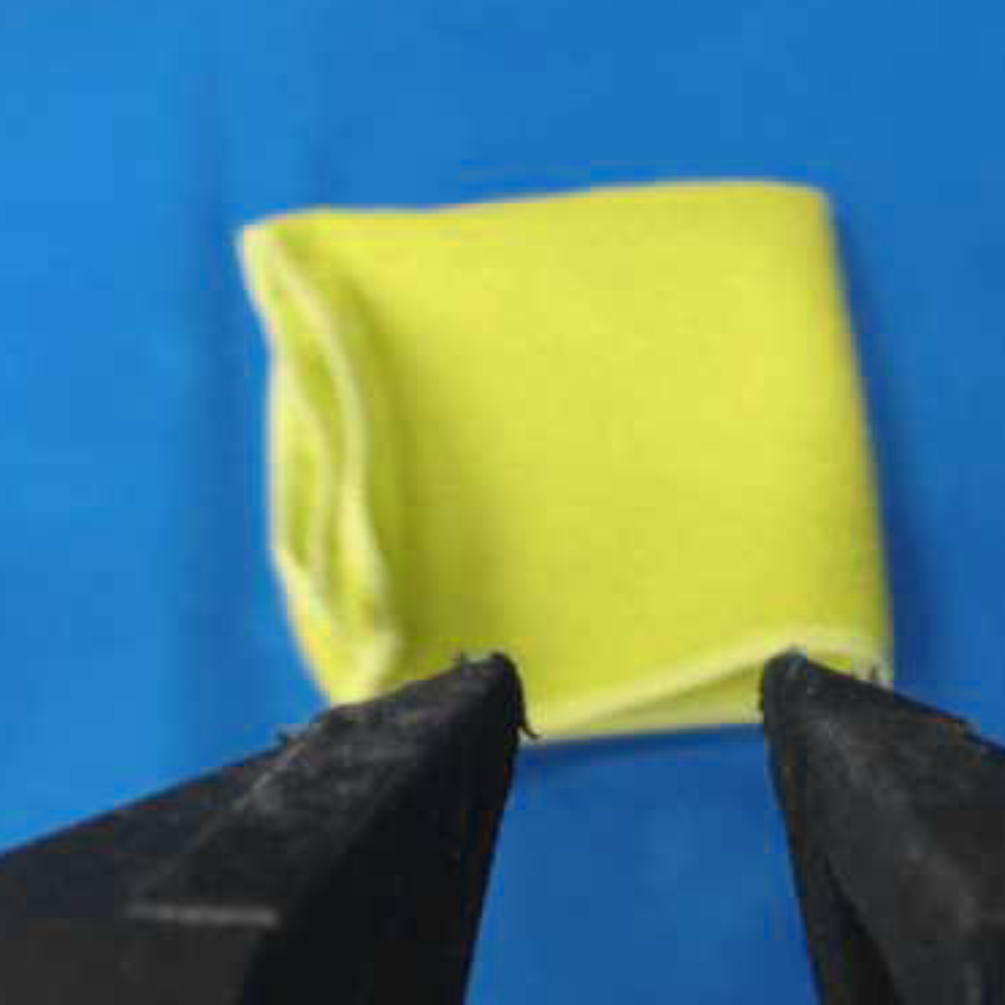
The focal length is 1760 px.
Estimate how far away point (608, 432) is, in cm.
41.5
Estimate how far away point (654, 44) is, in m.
0.508
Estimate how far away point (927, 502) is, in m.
0.410
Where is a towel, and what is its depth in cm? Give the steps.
Position in the image: (583, 448)
Opposite edges: (270, 490), (869, 438)
Apparent size = √((869 − 270)² + (490 − 438)²) = 601 px
True size ≈ 14.0 cm
Distance from the camera = focal length × true size ÷ apparent size = 1760 × 14.0 ÷ 601 = 41.0 cm
